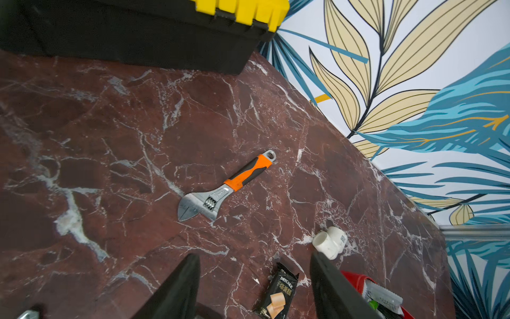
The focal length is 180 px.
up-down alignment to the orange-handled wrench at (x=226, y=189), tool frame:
83 mm down
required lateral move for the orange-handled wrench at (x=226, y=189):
Left
